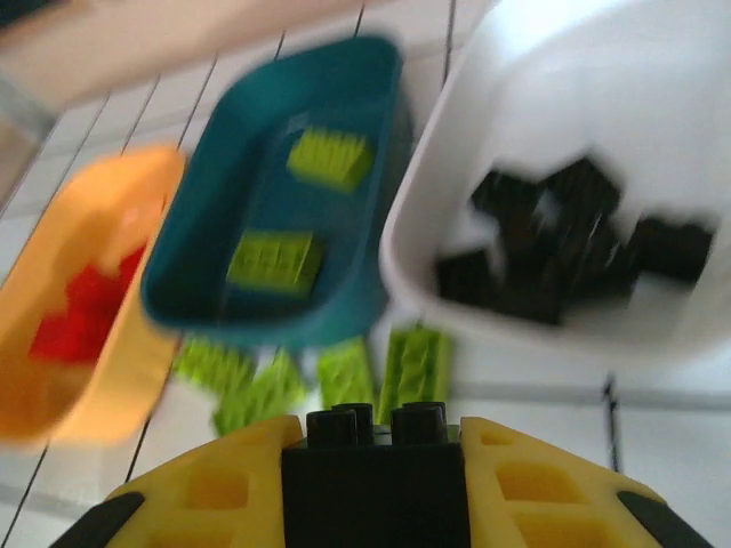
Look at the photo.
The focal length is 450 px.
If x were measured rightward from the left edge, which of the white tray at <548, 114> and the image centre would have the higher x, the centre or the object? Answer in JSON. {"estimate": "the object"}
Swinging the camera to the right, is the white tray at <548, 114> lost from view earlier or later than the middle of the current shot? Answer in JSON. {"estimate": "later"}
